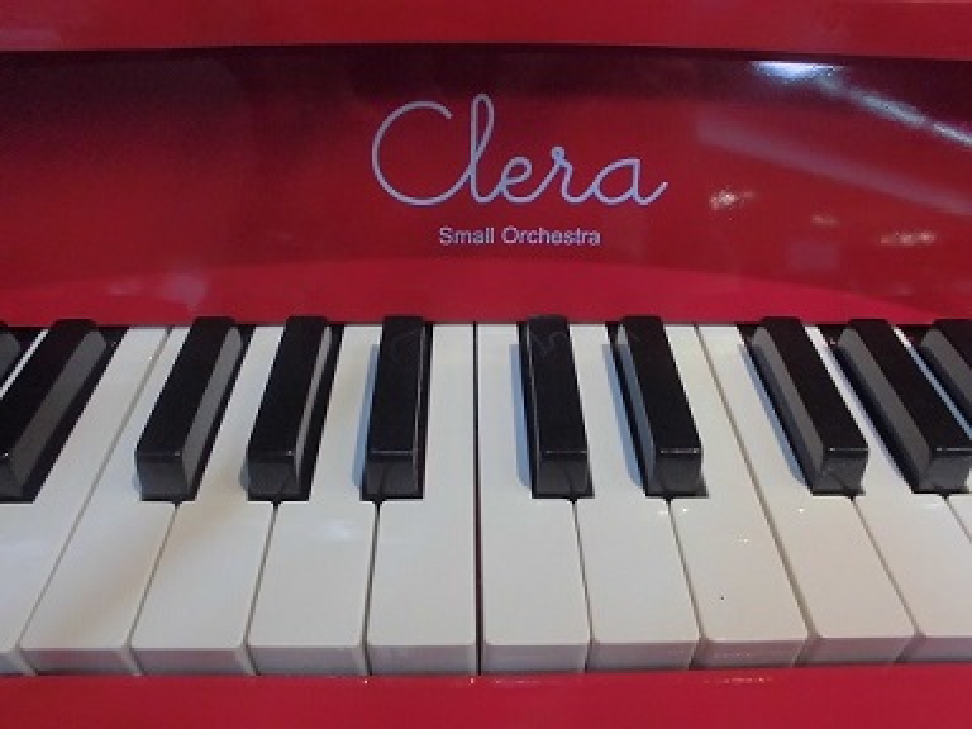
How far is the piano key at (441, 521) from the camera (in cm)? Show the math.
Edges: (435, 327), (433, 672)
Actual size ≈ 9.4 cm
Size in pixels = √((435 − 433)² + (672 − 327)²) = 345 px
Focal length ≈ 730 px
Depth = focal length × actual size / size in pixels = 730 × 9.4 / 345 = 19.9 cm
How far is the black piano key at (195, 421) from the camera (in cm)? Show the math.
Edges: (218, 318), (153, 500)
Actual size ≈ 5.3 cm
Size in pixels = √((218 − 153)² + (500 − 318)²) = 193 px
Depth = focal length × actual size / size in pixels = 730 × 5.3 / 193 = 20.0 cm
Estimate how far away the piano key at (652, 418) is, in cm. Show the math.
Edges: (638, 317), (679, 497)
Actual size ≈ 5.2 cm
Size in pixels = √((679 − 638)² + (497 − 317)²) = 185 px
Depth = focal length × actual size / size in pixels = 730 × 5.2 / 185 = 20.5 cm
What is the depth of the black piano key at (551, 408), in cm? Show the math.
Edges: (545, 317), (562, 498)
Actual size ≈ 5.1 cm
Size in pixels = √((562 − 545)² + (498 − 317)²) = 182 px
Depth = focal length × actual size / size in pixels = 730 × 5.1 / 182 = 20.5 cm
